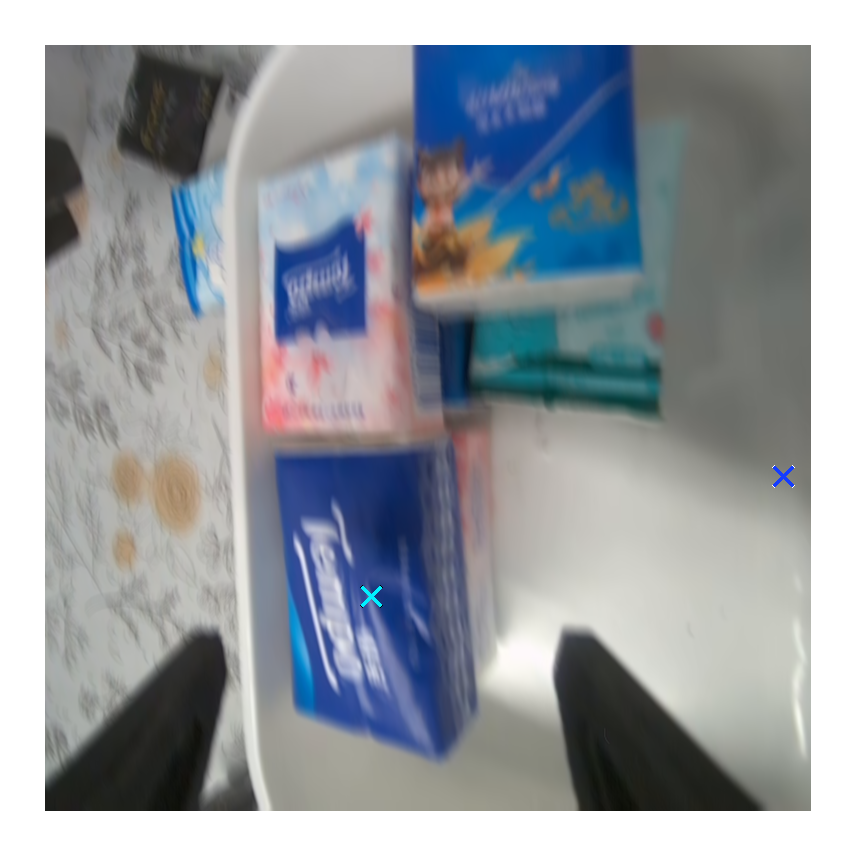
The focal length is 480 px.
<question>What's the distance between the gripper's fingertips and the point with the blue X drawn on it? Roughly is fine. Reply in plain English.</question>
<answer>Around 12 centimetres to the point with the blue X drawn on it.</answer>
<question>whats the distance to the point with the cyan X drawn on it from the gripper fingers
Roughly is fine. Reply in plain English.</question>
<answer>roughly 3 centimetres</answer>
